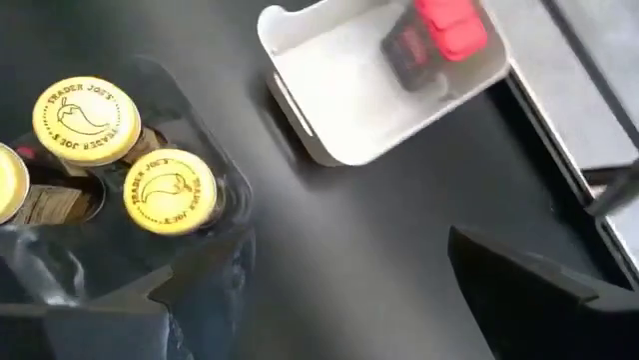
(1) Is the spot at 187,112 at less than 7.3in from the camera? Return a boolean.
Solution: False
(2) Estimate the distance from the camera to the spot at 223,99.
Solution: 12.1in.
(3) Based on this photo, what's the distance between the spot at 454,130 and the spot at 404,267?
Solution: 6.3in.
(4) Does the camera see the spot at 404,267 at a greater distance than the spot at 53,159? Return a boolean.
Solution: True
(5) Given 30in, is the spot at 454,130 nearer the camera than that? Return a boolean.
Solution: True
(6) What's the straight distance from the spot at 331,26 over to the spot at 223,99?
Solution: 5.2in.
(7) Does the spot at 331,26 fall at a range of less than 10in from the camera? Return a boolean.
Solution: False
